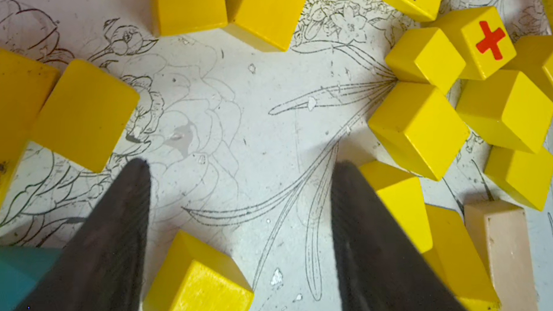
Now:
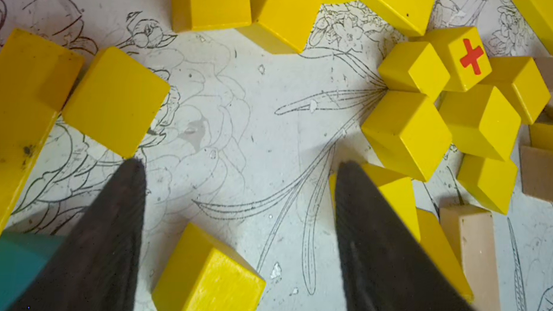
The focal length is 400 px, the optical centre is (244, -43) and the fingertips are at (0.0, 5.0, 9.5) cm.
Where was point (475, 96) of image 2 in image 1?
[496, 84]
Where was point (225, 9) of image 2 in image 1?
[197, 11]
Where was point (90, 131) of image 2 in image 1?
[56, 147]
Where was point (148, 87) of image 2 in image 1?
[115, 99]
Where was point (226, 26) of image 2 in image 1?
[207, 27]
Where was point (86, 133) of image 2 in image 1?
[53, 149]
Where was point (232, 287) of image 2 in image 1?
[216, 299]
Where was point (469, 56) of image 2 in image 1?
[488, 40]
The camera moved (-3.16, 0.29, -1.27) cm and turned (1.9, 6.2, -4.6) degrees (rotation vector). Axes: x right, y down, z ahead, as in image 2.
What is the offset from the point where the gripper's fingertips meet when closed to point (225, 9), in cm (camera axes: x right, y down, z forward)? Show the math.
Same point in image 1: (197, 11)
Lens distortion: small
Without the rotation = (197, 11) rotated by (-1.9, -6.2, 4.6) degrees = (147, 20)
Parallax in x = 147 - 225 = -78 px
Pixels from centre = 147 - 244 = -97 px
Depth = (focal length · move right - pixels from centre · move ahead) / parallax = (400 · (-3.16) - (-97) · (-1.27)) / (-78) = (-1264 - 123.19) / (-78) = -1387.19 / (-78) = 17.8 cm
Right of the camera = (x - centre x) · depth / focal length = (225 - 244) · 17.8 / 400 = -0.8 cm
Down from the camera = (y - centre y) · depth / focal length = (9 - (-43)) · 17.8 / 400 = 2.3 cm
From the fingertips = (right, down, depth) - fingertips = (-0.8, 2.3, 17.8) - (0.0, 5.0, 9.5) = (-0.8, -2.7, 8.3) cm
Would the fingertips close on that exact spot? no
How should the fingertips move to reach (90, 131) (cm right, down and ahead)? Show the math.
Same point in image 1: (56, 147)
Lens distortion: small
Without the rotation = (56, 147) rotated by (-1.9, -6.2, 4.6) degrees = (-20, 157)
Parallax in x = -20 - 90 = -110 px
Pixels from centre = -20 - 244 = -264 px
Depth = (focal length · move right - pixels from centre · move ahead) / parallax = (400 · (-3.16) - (-264) · (-1.27)) / (-110) = (-1264 - 335.28) / (-110) = -1599.28 / (-110) = 14.5 cm
Right of the camera ≈ -5.6 cm
Down from the camera ≈ 5.9 cm
From the fingertips = (right, down, depth) - fingertips = (-5.6, 5.9, 14.5) - (0.0, 5.0, 9.5) = (-5.6, 0.9, 5.0) cm
Would the fingertips close on that exact spot? no
